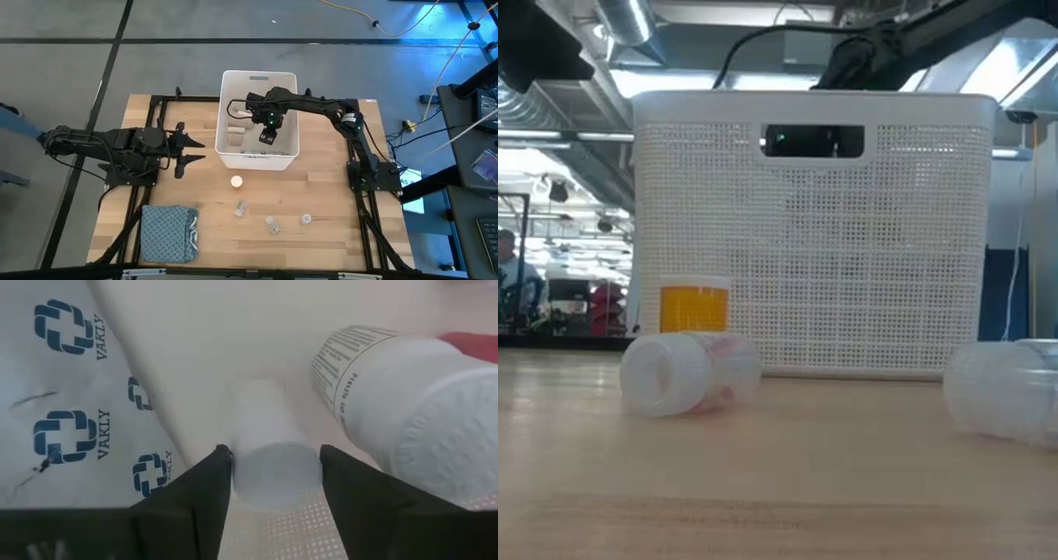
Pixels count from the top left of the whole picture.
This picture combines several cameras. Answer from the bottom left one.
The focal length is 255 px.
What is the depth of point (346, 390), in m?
0.10
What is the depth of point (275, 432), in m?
0.10
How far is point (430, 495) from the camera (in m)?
0.07
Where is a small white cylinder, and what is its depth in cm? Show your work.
Position in the image: (274, 455)
Endpoints: (233, 449), (308, 438)
Apparent span = sqrt((308 - 233)^2 + (449 - 438)^2) = 76 px
Actual span ≈ 2.9 cm
Distance from the camera = focal length * actual span / apparent span = 255 * 2.9 / 76 = 9.7 cm
